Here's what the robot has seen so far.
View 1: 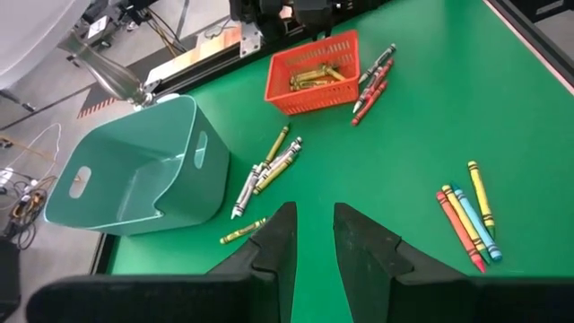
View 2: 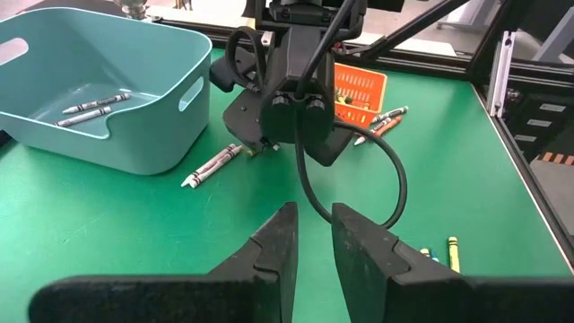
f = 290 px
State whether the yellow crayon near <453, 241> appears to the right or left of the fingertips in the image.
Right.
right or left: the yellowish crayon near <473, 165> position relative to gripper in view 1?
Right.
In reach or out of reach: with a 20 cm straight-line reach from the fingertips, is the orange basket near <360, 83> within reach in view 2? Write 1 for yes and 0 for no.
0
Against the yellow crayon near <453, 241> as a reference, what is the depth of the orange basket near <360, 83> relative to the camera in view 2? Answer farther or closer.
Farther.
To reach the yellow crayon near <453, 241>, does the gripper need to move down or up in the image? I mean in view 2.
Down.
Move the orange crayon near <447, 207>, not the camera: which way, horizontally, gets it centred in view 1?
Left.
